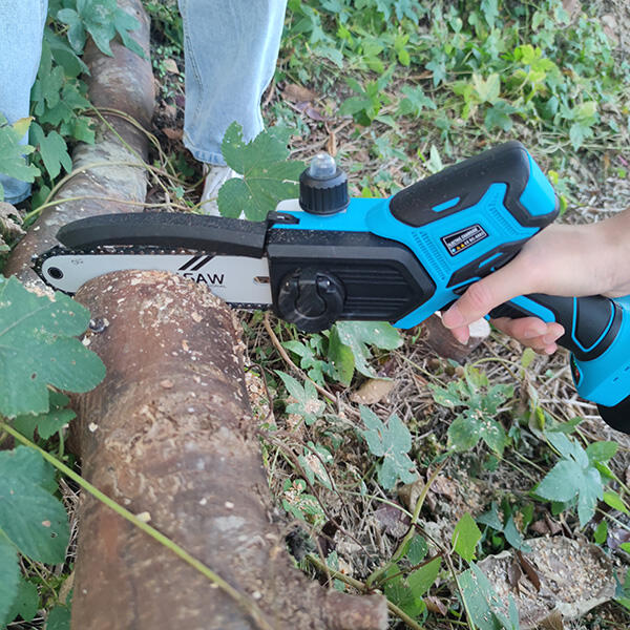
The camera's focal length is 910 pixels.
Between the surface at <5, 294> and the surface at <142, 263>, which is further from where the shot was taken? Answer in JSON.
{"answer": "surface at <142, 263>"}
please estimate depth for the black rubber grip at <471, 187>
Answer in centimetres. Answer in JSON.
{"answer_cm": 78.7}
Give me the range from the camera to the black plastic housing at <355, 269>. Answer in centimetres. Answer in JSON.
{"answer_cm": 81.5}
